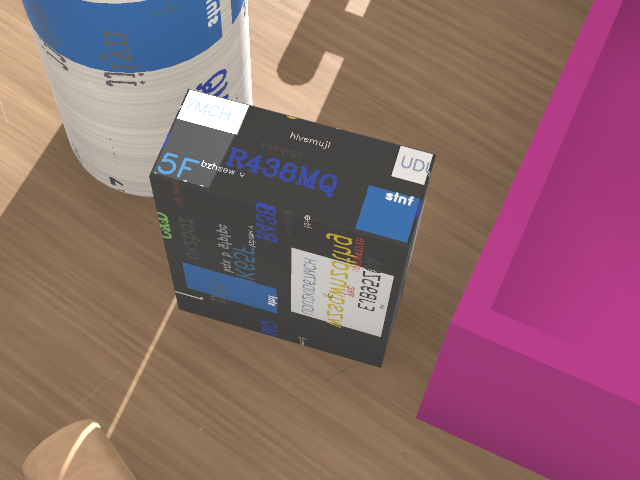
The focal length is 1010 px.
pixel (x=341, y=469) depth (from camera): 309 millimeters.
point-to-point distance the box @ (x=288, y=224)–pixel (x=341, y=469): 91 millimeters.
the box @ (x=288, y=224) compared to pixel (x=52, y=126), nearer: The box @ (x=288, y=224).
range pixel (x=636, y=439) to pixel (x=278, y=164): 116 millimeters.
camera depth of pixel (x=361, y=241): 255 millimeters.
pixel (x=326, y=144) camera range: 264 millimeters.
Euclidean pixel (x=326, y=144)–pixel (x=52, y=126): 142 millimeters.
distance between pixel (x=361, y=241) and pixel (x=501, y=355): 45 millimeters.
